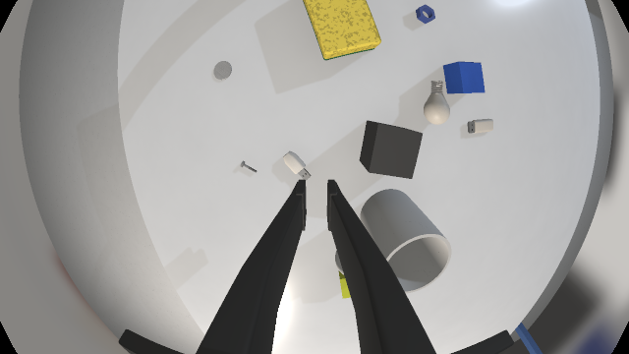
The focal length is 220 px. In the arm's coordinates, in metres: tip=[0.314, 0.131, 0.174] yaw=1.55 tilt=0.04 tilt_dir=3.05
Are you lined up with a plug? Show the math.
Plug: at (296, 164)
Spot straight below the gripper: (316, 163)
Offset right in the image ~ -0.021 m
Offset up in the image ~ 0.002 m
Image right, in the arm's axes = (cos(yaw), sin(yaw)) = (cos(1.55), sin(1.55)) = (0.021, 1.000)
Image up, in the arm's axes = (-sin(yaw), cos(yaw)) = (-1.000, 0.021)
Move = offset right * image right + offset up * image up = -0.021 * (0.021, 1.000) + 0.002 * (-1.000, 0.021) = (-0.002, -0.021) m
Goal = tip + move = (0.314, 0.131) + (-0.002, -0.021) = (0.312, 0.110) m
Length of the move = sqrt((-0.002)**2 + (-0.021)**2) = 0.021 m
Lined up (within 0.02 m)? 0.021 >= 0.02, so no
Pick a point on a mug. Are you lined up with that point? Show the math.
Mug: at (402, 228)
Spot straight below the gripper: (316, 163)
Offset right in the image ~ 0.070 m
Offset up in the image ~ -0.034 m
Image right, in the arm's axes = (cos(yaw), sin(yaw)) = (cos(1.55), sin(1.55)) = (0.021, 1.000)
Image up, in the arm's axes = (-sin(yaw), cos(yaw)) = (-1.000, 0.021)
Move = offset right * image right + offset up * image up = 0.070 * (0.021, 1.000) + (-0.034) * (-1.000, 0.021) = (0.035, 0.069) m
Goal = tip + move = (0.314, 0.131) + (0.035, 0.069) = (0.349, 0.200) m
Length of the move = sqrt(0.035**2 + 0.069**2) = 0.077 m
Lined up (within 0.02 m)? 0.077 >= 0.02, so no
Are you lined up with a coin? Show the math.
Coin: at (222, 70)
Spot straight below the gripper: (316, 163)
Offset right in the image ~ -0.099 m
Offset up in the image ~ 0.105 m
Image right, in the arm's axes = (cos(yaw), sin(yaw)) = (cos(1.55), sin(1.55)) = (0.021, 1.000)
Image up, in the arm's axes = (-sin(yaw), cos(yaw)) = (-1.000, 0.021)
Move = offset right * image right + offset up * image up = -0.099 * (0.021, 1.000) + 0.105 * (-1.000, 0.021) = (-0.107, -0.097) m
Goal = tip + move = (0.314, 0.131) + (-0.107, -0.097) = (0.207, 0.034) m
Length of the move = sqrt((-0.107)**2 + (-0.097)**2) = 0.144 m
Lined up (within 0.02 m)? 0.144 >= 0.02, so no
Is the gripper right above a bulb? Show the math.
Bulb: at (436, 104)
Spot straight below the gripper: (316, 163)
Offset right in the image ~ 0.120 m
Offset up in the image ~ 0.069 m
Image right, in the arm's axes = (cos(yaw), sin(yaw)) = (cos(1.55), sin(1.55)) = (0.021, 1.000)
Image up, in the arm's axes = (-sin(yaw), cos(yaw)) = (-1.000, 0.021)
Move = offset right * image right + offset up * image up = 0.120 * (0.021, 1.000) + 0.069 * (-1.000, 0.021) = (-0.066, 0.121) m
Goal = tip + move = (0.314, 0.131) + (-0.066, 0.121) = (0.248, 0.252) m
Length of the move = sqrt((-0.066)**2 + 0.121**2) = 0.138 m
Lined up (within 0.02 m)? 0.138 >= 0.02, so no
